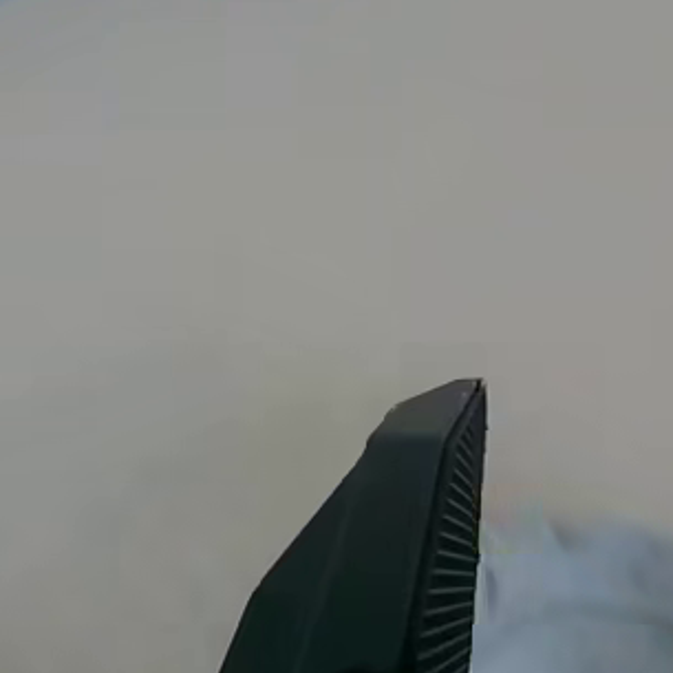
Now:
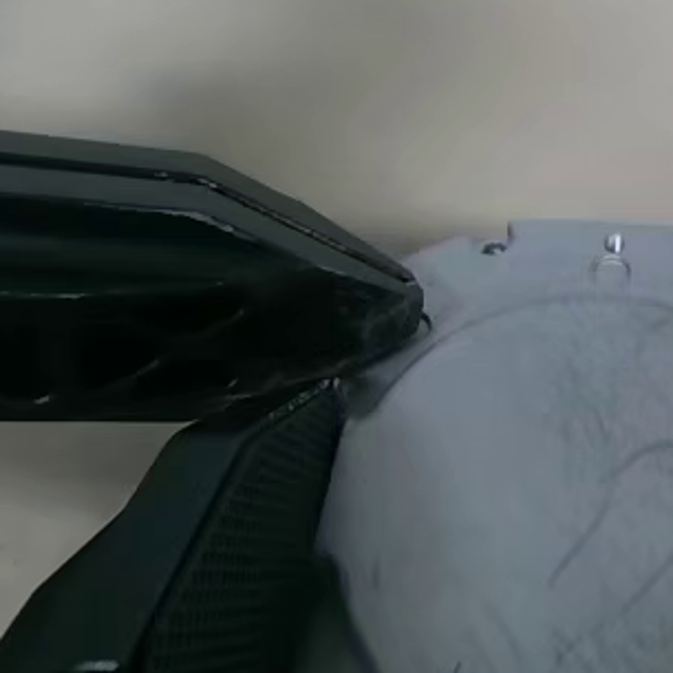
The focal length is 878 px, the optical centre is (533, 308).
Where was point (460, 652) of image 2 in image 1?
out of view
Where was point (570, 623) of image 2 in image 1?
out of view
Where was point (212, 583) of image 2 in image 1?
on the gripper
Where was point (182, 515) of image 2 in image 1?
on the gripper
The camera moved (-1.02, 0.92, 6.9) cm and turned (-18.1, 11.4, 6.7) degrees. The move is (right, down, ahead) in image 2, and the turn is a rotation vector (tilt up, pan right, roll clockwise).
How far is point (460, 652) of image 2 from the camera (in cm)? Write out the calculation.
Same point in image 1: out of view, so can't triangulate
Depth ≈ 8.0 cm
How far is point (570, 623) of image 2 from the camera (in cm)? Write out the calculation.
Same point in image 1: out of view, so can't triangulate
Depth ≈ 8.1 cm
